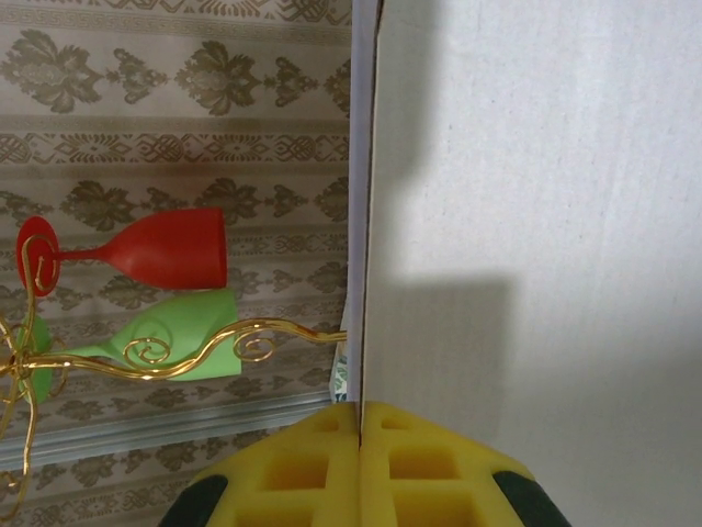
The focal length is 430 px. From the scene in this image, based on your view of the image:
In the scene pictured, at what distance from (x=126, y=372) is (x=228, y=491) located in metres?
0.338

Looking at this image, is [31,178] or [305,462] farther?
[31,178]

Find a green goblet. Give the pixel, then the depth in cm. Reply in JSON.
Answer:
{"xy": [165, 335], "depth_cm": 35.8}

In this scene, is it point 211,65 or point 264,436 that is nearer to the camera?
point 211,65

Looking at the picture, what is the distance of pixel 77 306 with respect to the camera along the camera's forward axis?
550mm

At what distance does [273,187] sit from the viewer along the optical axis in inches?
19.24

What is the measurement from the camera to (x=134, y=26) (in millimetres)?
345

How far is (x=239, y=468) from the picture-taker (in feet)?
0.216

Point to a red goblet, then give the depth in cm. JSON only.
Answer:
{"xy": [165, 247], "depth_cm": 39.0}

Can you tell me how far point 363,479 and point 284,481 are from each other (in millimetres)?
18

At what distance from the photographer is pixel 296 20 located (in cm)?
36.9

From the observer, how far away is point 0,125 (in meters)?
0.373

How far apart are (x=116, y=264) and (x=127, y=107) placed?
0.145 m

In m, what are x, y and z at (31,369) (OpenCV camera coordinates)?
(-0.246, 0.081, 0.322)

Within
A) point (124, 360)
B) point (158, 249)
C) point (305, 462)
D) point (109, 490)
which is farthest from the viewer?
point (109, 490)

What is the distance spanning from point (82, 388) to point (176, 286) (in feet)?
1.356

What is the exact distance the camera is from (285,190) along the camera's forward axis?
0.496 metres

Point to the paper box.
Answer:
[527, 220]

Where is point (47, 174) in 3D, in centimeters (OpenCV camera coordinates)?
(-30.0, -8.7, 41.5)

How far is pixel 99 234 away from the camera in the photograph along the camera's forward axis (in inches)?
18.85
